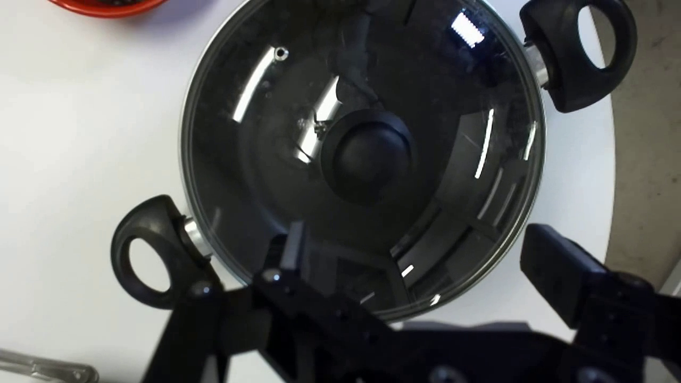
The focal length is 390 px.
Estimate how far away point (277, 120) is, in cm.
25.8
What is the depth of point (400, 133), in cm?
22.5
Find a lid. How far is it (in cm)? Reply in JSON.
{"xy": [363, 125], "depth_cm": 22.7}
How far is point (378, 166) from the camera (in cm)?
22.3
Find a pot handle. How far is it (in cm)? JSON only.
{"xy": [582, 83], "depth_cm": 26.8}
